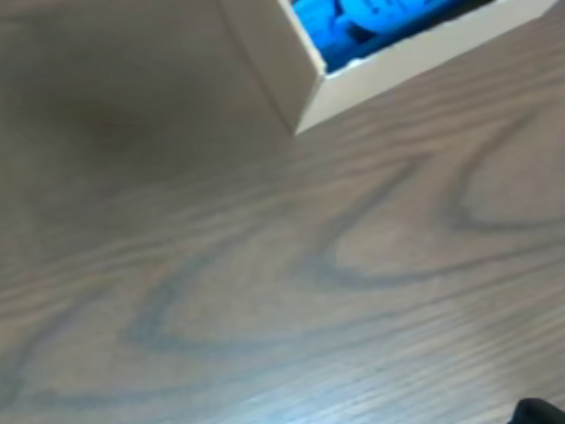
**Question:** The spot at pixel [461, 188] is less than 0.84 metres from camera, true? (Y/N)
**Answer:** Y

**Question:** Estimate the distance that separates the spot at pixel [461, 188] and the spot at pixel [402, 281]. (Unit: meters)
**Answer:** roughly 0.072 metres

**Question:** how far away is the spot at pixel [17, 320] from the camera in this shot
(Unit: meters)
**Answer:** 0.350 metres.

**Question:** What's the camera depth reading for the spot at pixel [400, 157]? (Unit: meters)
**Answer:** Approximately 0.397 metres.

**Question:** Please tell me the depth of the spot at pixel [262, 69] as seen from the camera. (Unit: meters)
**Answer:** That's 0.384 metres.

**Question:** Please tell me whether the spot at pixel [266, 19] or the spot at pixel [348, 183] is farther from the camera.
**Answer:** The spot at pixel [348, 183], I'd say.

